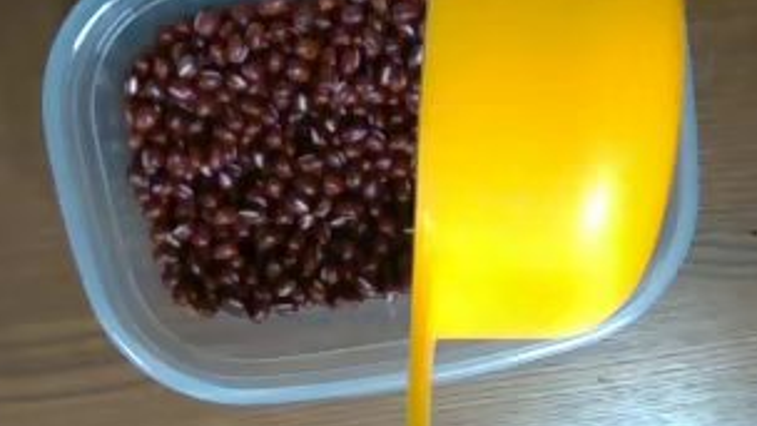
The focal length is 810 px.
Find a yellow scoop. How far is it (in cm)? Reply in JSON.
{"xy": [556, 33], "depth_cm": 8.9}
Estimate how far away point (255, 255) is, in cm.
23.7
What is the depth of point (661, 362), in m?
0.307
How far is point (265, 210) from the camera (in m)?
0.235
